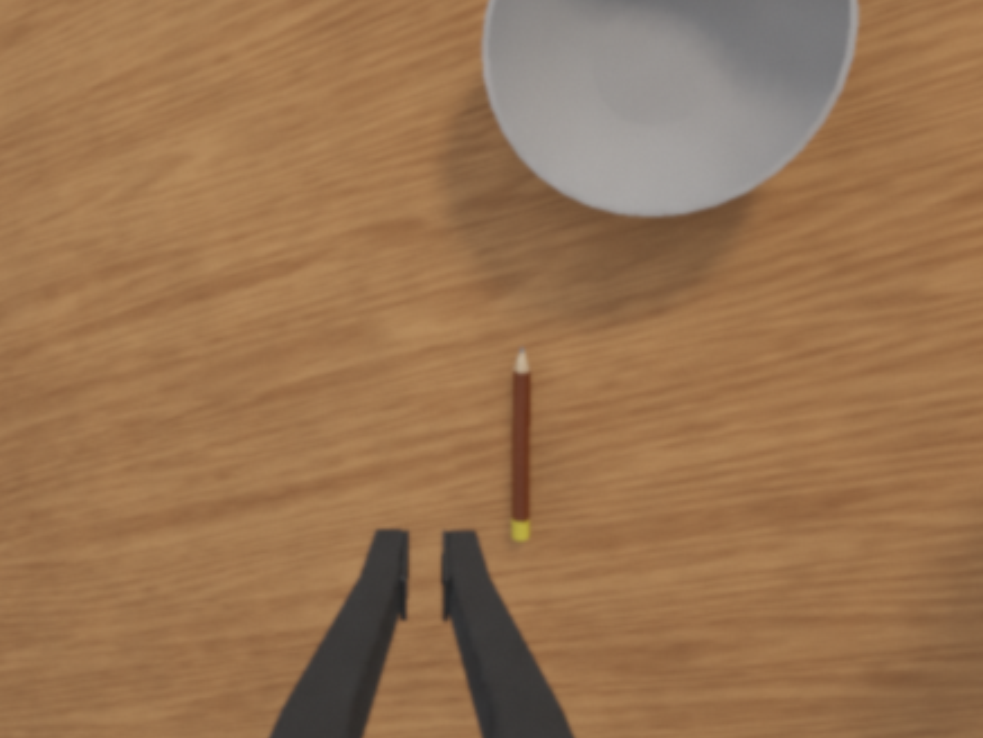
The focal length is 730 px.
how far forward along the gripper's pointing direction is the bowl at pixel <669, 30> relative to the finger tips
Report lengths in cm. A rough figure will do. Answer in JSON.
=> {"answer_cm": 27}
What depth does the camera see the pencil at? Report lengths in cm. A rough figure will do. Answer in JSON.
=> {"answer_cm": 44}
From the tips of the fingers, how far forward along the approach axis is the spot at pixel <520, 340>? Report lengths in cm. A rough figure will do. Answer in JSON.
=> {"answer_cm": 27}
